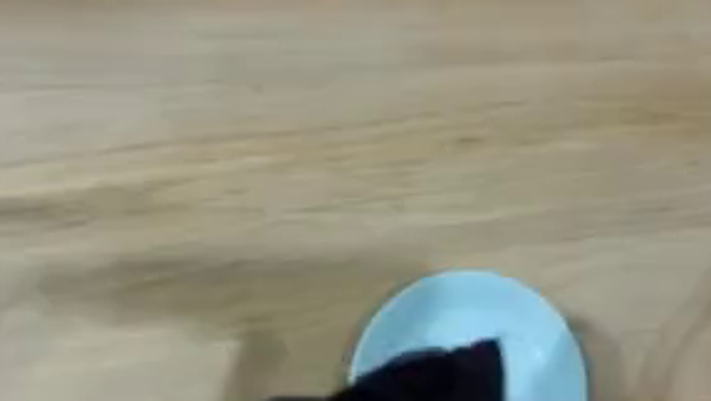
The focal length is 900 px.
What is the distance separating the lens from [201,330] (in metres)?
0.412

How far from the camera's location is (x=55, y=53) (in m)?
0.428

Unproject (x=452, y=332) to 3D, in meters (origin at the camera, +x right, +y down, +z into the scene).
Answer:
(0.045, 0.062, 0.420)

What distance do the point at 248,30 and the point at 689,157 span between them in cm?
22.9

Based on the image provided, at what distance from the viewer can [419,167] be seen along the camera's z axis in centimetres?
43.9

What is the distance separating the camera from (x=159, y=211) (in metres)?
0.420

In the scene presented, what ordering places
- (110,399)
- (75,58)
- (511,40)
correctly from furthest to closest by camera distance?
1. (511,40)
2. (75,58)
3. (110,399)

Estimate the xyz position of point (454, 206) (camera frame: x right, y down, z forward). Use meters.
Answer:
(0.048, 0.003, 0.437)

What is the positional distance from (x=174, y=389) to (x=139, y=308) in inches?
1.53

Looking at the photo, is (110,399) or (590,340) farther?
(590,340)

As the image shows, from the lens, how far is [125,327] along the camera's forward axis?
0.409 metres

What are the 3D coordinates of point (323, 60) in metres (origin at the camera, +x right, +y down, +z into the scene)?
(-0.014, -0.065, 0.443)

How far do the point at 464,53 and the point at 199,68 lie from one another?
126 millimetres

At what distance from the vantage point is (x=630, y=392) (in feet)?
1.414

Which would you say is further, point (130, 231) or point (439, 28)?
point (439, 28)

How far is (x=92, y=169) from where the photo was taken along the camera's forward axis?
1.378ft

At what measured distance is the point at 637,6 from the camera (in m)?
0.470

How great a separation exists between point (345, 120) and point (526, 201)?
3.78 inches

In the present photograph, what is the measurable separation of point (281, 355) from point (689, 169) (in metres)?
0.229

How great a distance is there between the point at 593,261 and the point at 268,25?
192 millimetres

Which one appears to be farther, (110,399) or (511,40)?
(511,40)

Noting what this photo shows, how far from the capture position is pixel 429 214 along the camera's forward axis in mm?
435

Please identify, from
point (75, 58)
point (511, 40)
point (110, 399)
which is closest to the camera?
point (110, 399)
